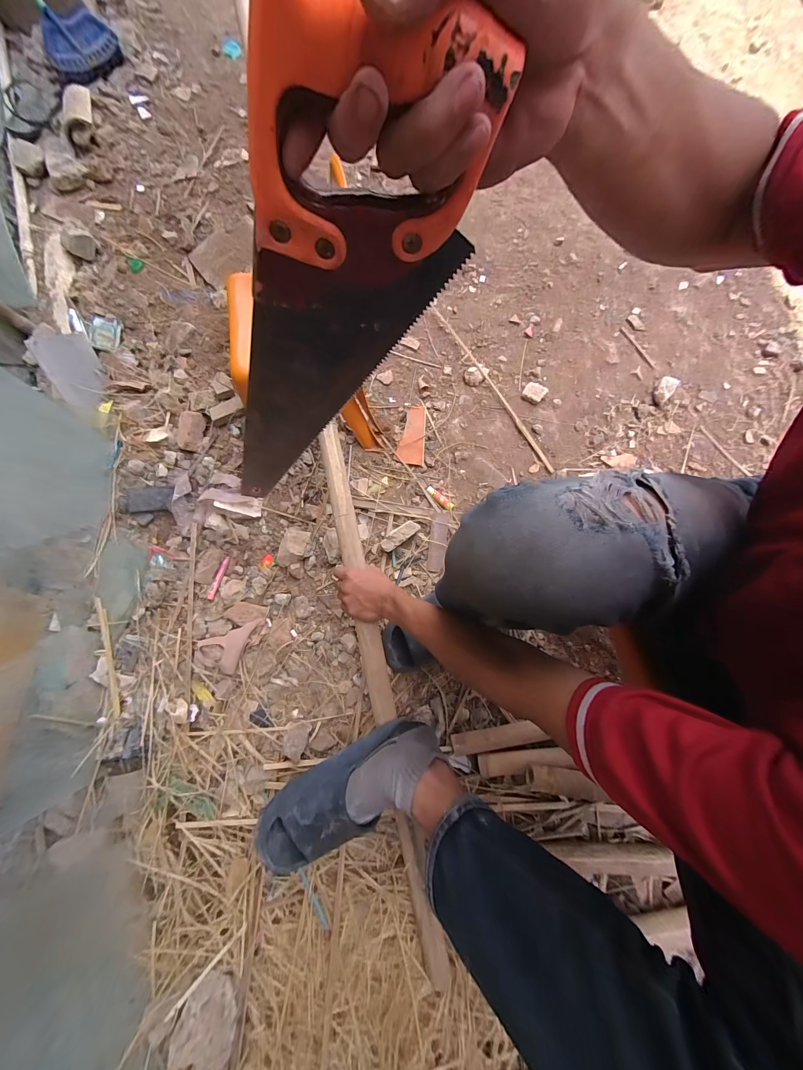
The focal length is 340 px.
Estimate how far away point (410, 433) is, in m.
0.829
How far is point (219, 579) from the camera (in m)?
0.772
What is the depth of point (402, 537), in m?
0.761
